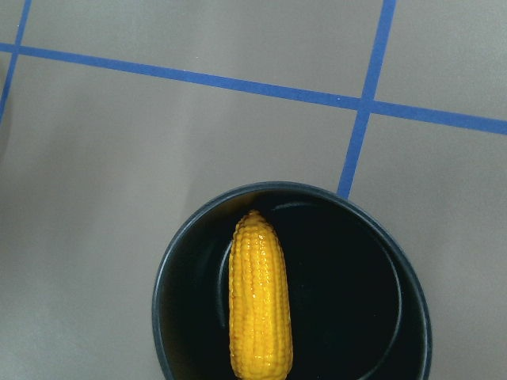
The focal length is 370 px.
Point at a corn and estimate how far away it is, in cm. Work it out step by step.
Pixel: (259, 313)
Edges: (229, 296), (287, 294)
Apparent size = sqrt((287 - 229)^2 + (296 - 294)^2) = 58 px
Physical size ≈ 4.6 cm
Distance from the camera = focal length * physical size / apparent size = 370 * 4.6 / 58 = 29.3 cm
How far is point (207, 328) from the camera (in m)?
0.31
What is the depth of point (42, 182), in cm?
40.2
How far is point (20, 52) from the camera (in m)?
0.42
